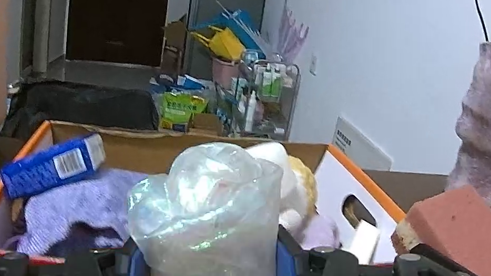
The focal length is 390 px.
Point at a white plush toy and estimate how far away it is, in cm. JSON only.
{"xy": [298, 192], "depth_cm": 31.9}
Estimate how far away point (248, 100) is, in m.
2.079
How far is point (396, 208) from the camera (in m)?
0.317
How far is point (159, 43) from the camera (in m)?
4.656
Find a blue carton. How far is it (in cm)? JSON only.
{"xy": [73, 161], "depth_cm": 26.4}
